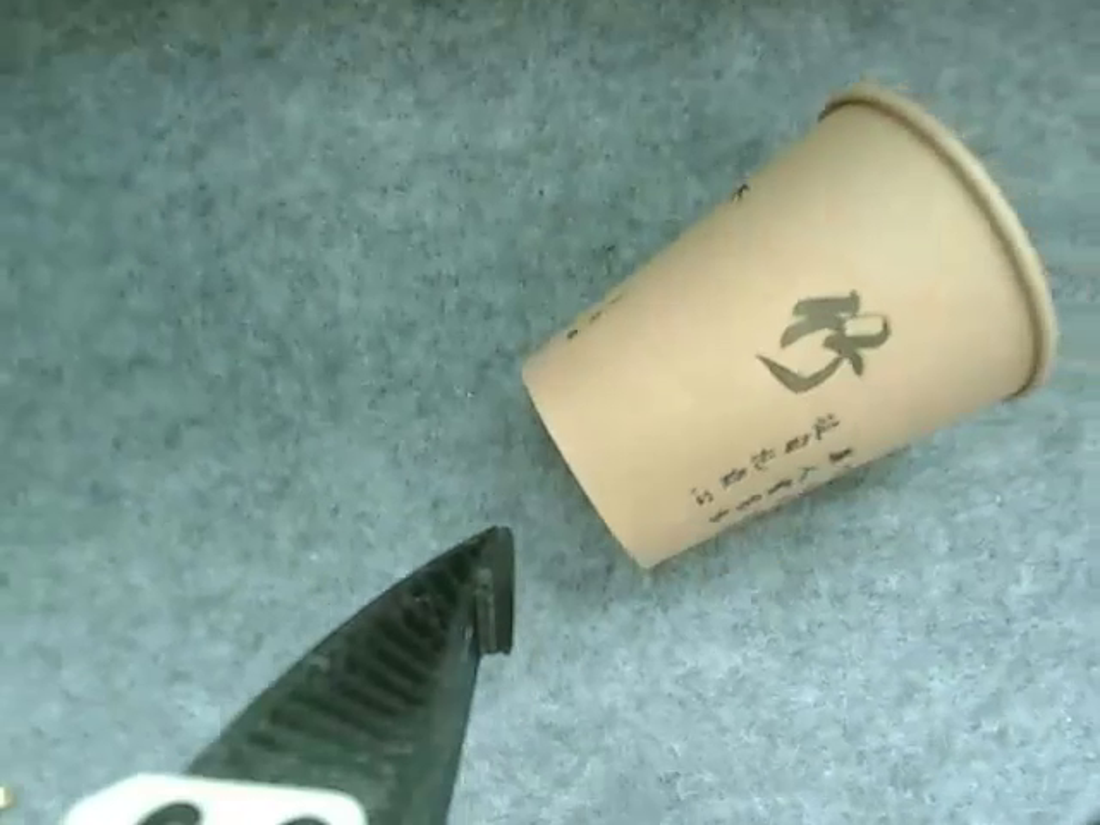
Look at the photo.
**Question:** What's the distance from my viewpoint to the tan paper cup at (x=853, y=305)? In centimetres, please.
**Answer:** 14.1 centimetres

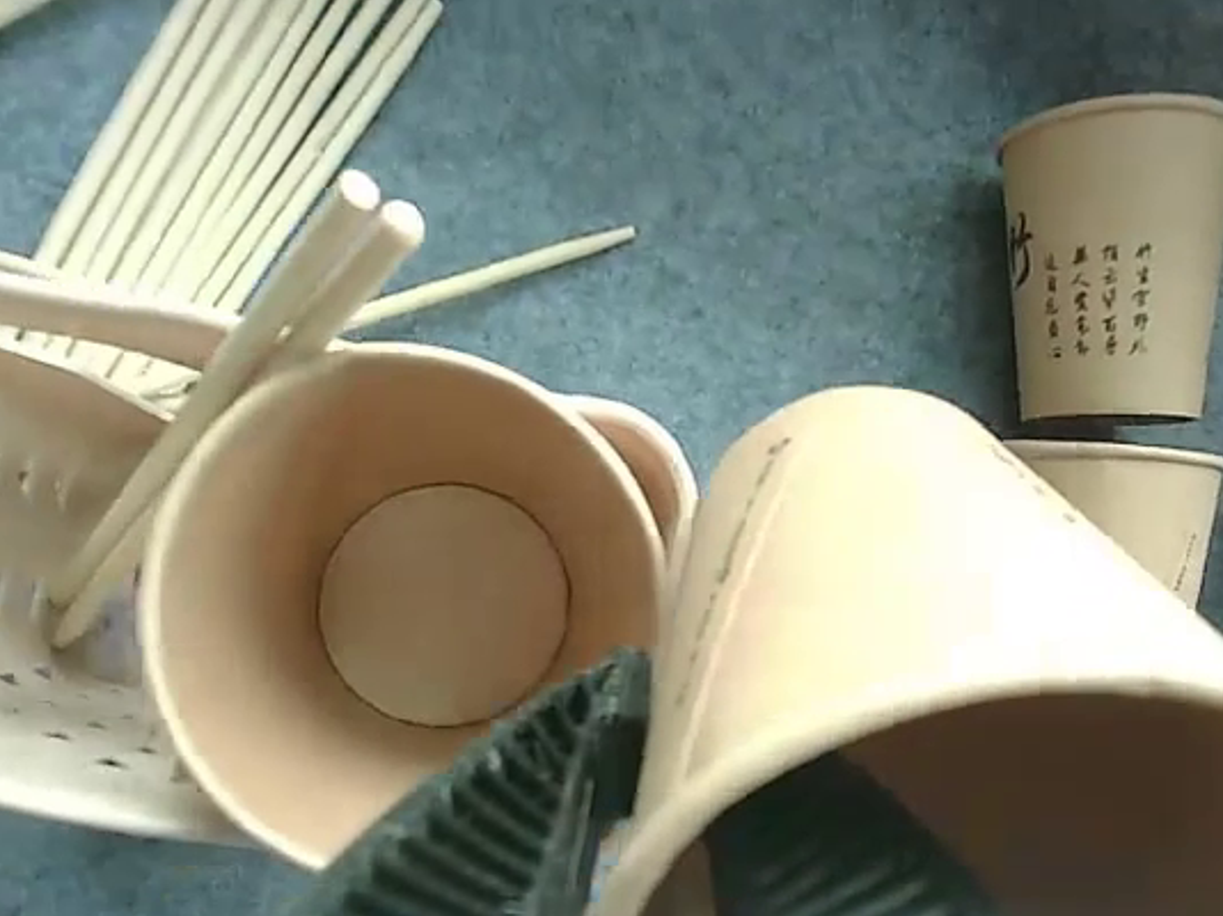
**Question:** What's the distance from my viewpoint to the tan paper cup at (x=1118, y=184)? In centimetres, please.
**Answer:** 30.3 centimetres

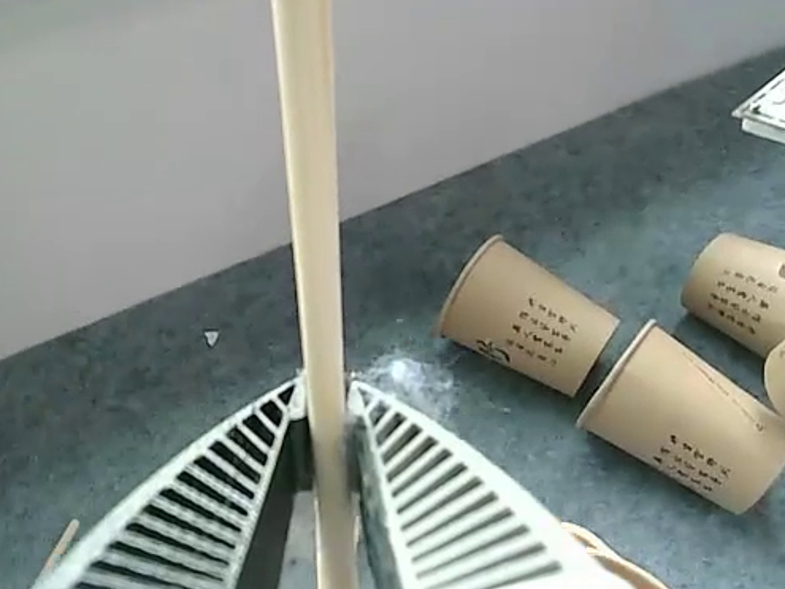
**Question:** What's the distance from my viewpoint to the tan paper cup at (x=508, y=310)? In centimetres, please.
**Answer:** 41.3 centimetres

